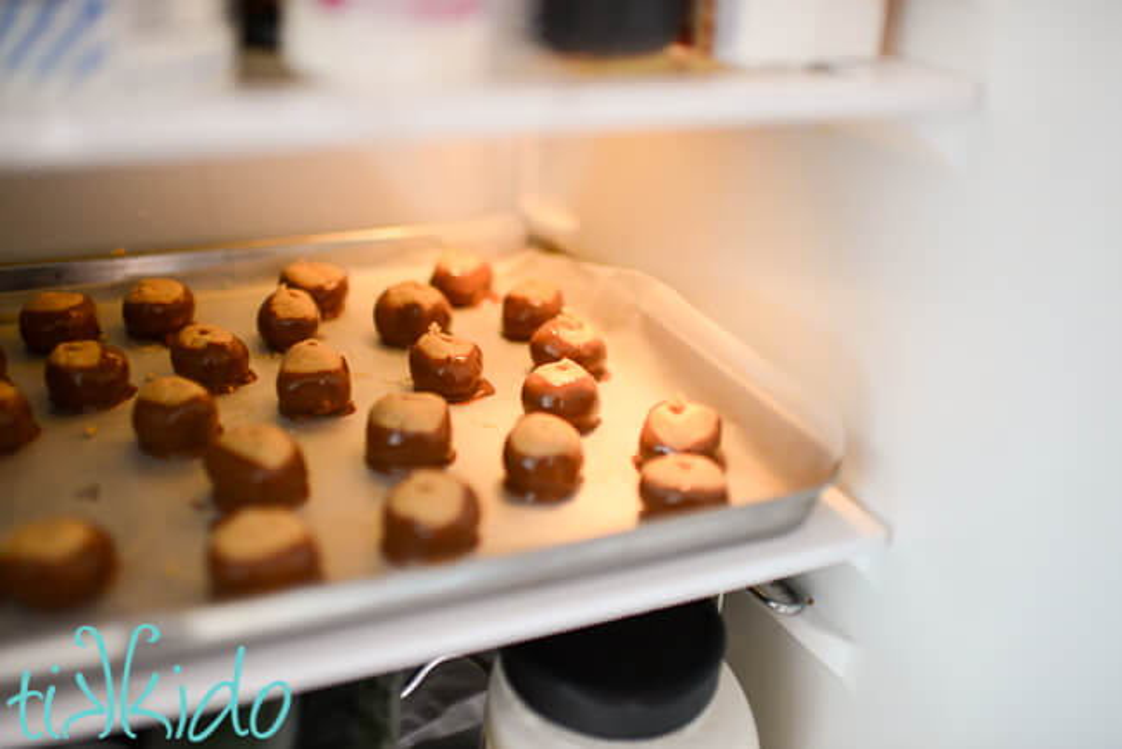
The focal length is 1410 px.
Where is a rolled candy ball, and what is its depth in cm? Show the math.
Location: (261, 553)
Opposite edges: (208, 560), (315, 546)
Apparent size = sqrt((315 - 208)^2 + (560 - 546)^2) = 108 px
Physical size ≈ 3.4 cm
Depth = focal length * physical size / apparent size = 1410 * 3.4 / 108 = 44.4 cm
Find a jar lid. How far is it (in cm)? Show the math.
Location: (624, 673)
Opposite edges: (515, 691), (724, 656)
Apparent size = sqrt((724 - 515)^2 + (691 - 656)^2) = 212 px
Physical size ≈ 7.7 cm
Depth = focal length * physical size / apparent size = 1410 * 7.7 / 212 = 51.2 cm
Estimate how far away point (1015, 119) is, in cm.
44.3
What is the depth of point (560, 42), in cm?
43.3
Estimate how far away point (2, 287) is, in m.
0.61
